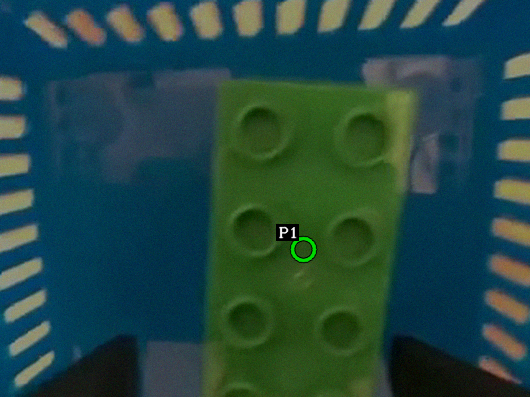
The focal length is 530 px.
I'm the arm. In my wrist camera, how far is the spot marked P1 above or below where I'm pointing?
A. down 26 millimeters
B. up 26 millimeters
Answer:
B
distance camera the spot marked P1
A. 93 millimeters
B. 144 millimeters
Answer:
A
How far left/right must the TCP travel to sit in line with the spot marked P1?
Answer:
right 3 millimeters
